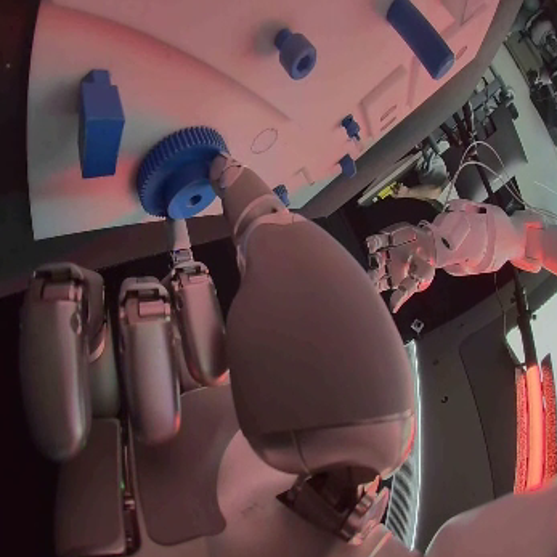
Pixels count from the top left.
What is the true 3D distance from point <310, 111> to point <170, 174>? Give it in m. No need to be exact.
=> about 0.11 m
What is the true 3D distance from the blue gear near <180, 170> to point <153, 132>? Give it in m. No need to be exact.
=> about 0.02 m
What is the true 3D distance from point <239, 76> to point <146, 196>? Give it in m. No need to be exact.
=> about 0.07 m
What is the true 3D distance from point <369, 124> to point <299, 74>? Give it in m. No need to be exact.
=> about 0.19 m
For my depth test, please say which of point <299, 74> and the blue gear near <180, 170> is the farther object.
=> the blue gear near <180, 170>
